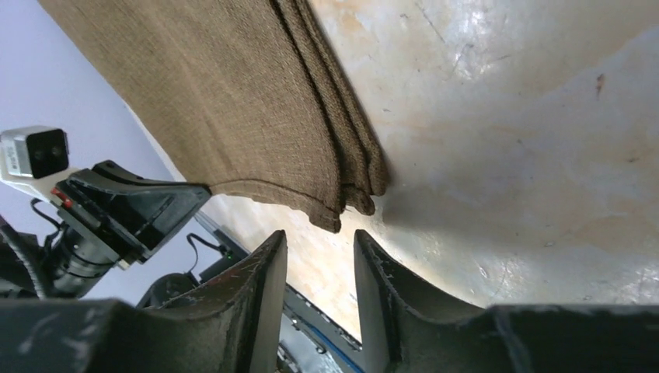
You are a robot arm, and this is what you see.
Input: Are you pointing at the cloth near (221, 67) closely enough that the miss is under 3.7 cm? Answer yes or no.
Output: no
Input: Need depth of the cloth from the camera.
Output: 16.1 cm
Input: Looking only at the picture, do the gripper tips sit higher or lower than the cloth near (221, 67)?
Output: lower
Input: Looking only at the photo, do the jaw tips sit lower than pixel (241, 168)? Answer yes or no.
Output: yes
